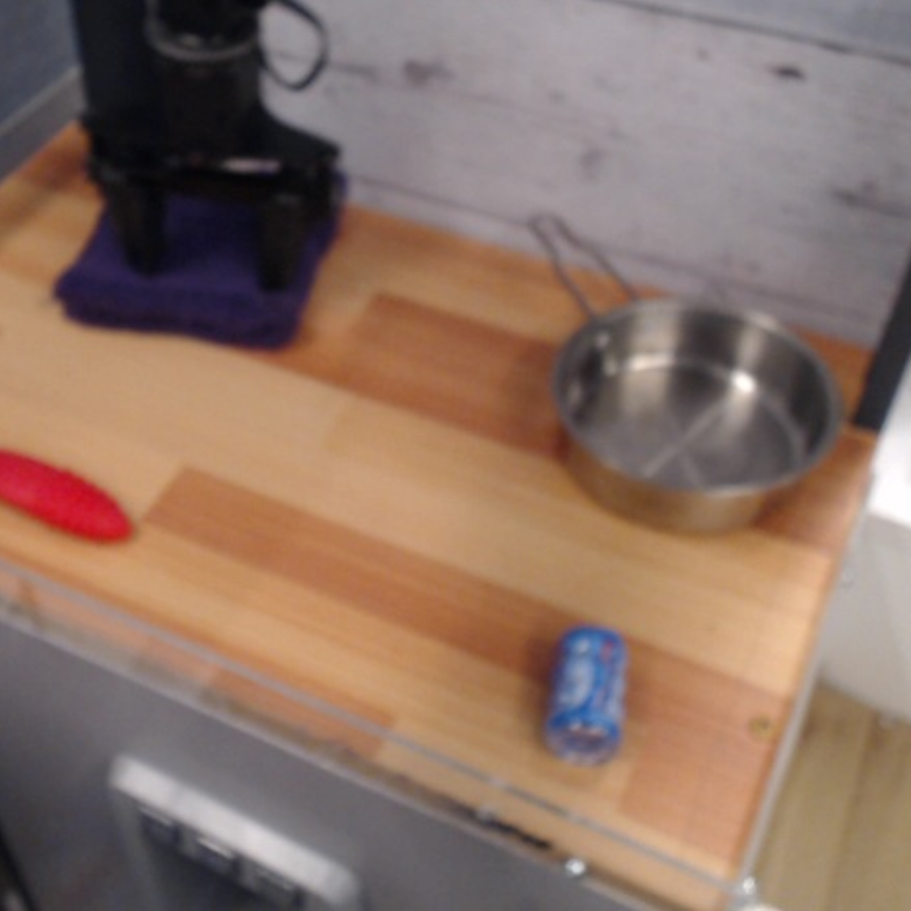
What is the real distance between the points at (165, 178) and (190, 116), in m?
0.037
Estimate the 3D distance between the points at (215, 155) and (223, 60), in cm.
4.3
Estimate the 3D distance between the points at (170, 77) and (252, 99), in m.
0.041
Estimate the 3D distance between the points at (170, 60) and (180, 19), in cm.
1.7
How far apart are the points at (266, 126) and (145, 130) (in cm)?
4.7
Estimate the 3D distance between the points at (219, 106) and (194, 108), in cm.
1.0
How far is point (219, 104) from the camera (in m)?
0.459
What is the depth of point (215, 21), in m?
0.435
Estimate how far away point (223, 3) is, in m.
0.429
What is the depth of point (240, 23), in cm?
44.3
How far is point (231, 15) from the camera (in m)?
0.433
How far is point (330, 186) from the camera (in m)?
0.490
